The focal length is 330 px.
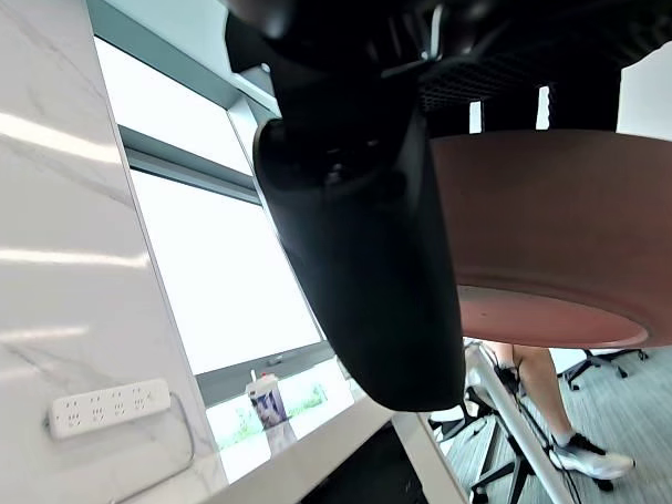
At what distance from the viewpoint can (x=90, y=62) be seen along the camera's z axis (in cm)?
107.8

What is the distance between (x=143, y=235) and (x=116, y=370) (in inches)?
14.82

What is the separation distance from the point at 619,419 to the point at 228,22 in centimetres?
228.0

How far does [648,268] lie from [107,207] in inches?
43.17

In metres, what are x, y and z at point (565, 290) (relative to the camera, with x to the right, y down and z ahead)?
(0.057, 0.010, 0.082)

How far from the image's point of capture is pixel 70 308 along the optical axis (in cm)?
74.6

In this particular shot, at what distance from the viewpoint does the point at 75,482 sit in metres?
0.62

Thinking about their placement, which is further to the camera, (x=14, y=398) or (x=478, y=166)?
(x=14, y=398)

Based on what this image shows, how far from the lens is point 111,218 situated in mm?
910

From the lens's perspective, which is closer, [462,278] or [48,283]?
[462,278]

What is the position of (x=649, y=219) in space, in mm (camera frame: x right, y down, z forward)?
(71, -7, 73)

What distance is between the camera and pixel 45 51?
0.98 m

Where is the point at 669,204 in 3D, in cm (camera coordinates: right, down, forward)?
(7.5, -1.1, 7.2)

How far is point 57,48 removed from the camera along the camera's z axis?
1.01 metres

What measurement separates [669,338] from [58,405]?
89.4cm

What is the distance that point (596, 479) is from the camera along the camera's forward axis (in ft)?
4.26

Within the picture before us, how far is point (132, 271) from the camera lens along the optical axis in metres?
0.89

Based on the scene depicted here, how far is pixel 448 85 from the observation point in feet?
0.24

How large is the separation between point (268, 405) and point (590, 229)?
111.9cm

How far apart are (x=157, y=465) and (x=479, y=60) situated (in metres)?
0.93

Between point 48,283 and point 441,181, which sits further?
point 48,283

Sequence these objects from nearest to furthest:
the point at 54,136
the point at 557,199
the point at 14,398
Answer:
the point at 557,199 → the point at 14,398 → the point at 54,136

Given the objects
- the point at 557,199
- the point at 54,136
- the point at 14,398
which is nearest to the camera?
the point at 557,199
